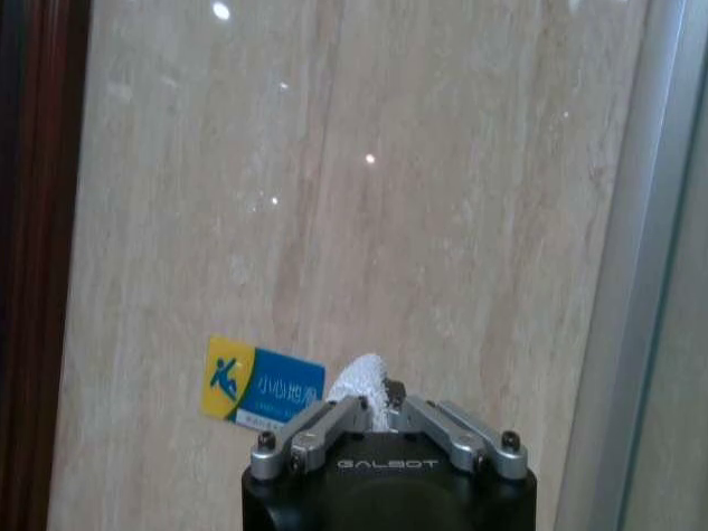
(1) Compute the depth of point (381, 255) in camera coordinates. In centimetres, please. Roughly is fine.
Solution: 33
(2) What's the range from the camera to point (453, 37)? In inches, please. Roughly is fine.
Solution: 13
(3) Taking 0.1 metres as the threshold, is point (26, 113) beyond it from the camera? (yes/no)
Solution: Yes
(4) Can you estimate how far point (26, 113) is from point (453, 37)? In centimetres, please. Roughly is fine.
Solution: 41
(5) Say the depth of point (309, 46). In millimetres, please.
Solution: 337
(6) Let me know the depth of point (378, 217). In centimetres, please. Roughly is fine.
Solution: 33
